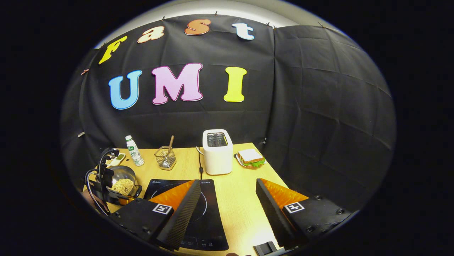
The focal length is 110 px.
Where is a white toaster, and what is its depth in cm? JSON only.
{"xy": [216, 141], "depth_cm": 51.0}
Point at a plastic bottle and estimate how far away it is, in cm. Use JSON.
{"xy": [136, 156], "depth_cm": 47.3}
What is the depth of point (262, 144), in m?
1.094
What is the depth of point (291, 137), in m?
0.825
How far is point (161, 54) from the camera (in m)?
0.551
